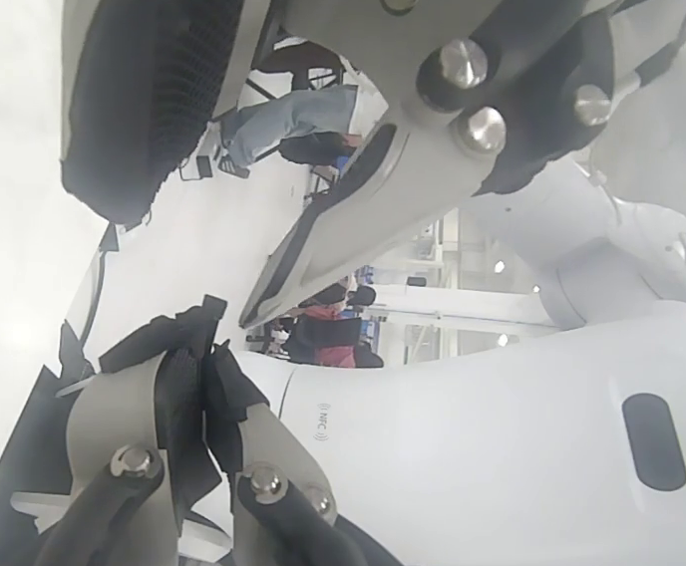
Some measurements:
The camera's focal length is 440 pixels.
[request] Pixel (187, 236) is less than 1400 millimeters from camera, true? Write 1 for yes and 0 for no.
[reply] 0
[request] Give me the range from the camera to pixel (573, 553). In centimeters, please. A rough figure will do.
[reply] 34 centimeters.
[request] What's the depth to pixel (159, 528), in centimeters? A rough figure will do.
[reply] 8 centimeters.
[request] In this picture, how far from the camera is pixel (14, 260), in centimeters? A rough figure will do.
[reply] 32 centimeters.
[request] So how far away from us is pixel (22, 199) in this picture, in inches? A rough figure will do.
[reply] 13 inches.
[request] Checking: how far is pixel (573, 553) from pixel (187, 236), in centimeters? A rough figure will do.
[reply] 245 centimeters.
